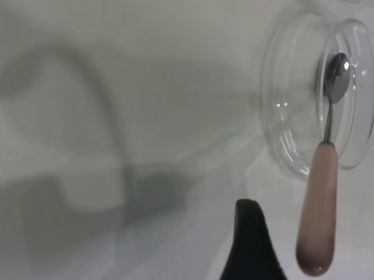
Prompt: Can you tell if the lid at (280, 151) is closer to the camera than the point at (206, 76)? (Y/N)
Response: N

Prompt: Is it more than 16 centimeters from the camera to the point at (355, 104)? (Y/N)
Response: Y

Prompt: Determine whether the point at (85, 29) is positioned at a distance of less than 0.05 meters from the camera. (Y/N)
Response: N

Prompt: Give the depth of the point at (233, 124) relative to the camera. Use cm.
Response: 17.0 centimeters

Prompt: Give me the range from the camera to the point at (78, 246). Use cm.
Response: 11.9 centimeters

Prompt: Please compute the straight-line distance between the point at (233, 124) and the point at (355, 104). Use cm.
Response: 13.4 centimeters

